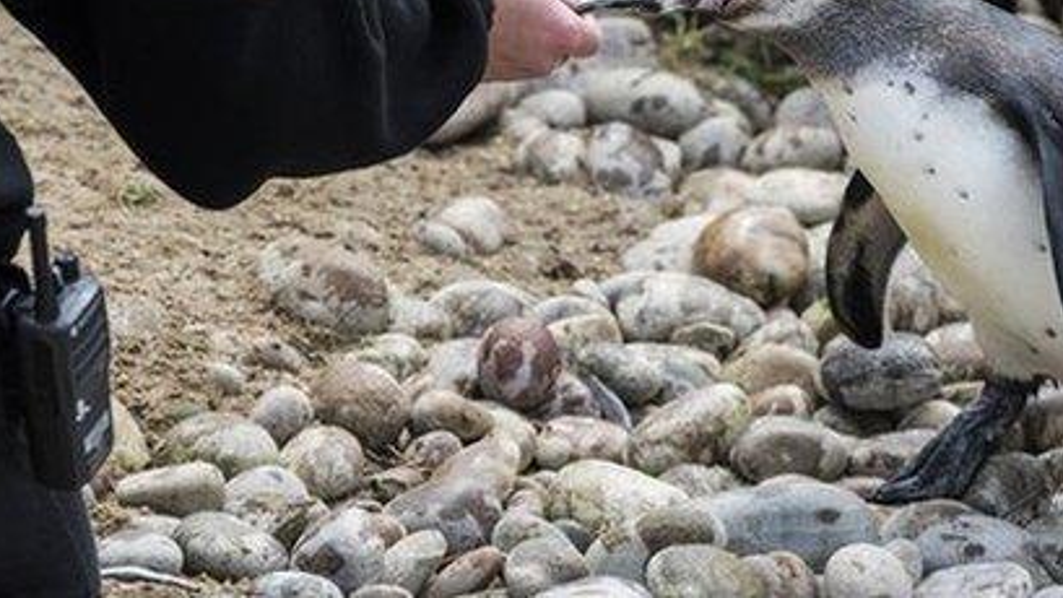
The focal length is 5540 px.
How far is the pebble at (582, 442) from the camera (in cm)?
791.3
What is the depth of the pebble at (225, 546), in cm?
702.4
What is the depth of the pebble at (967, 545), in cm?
711.5
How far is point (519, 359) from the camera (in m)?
8.147
